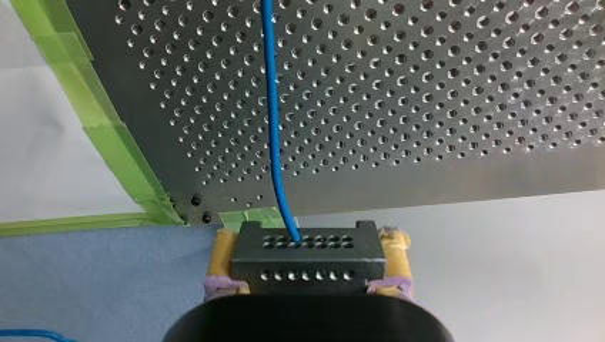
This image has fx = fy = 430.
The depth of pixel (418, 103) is 369 millimetres.
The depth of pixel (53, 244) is 567 millimetres.
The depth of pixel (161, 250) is 561 millimetres.
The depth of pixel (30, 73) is 373 millimetres.
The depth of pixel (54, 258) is 583 millimetres.
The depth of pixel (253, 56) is 347 millimetres.
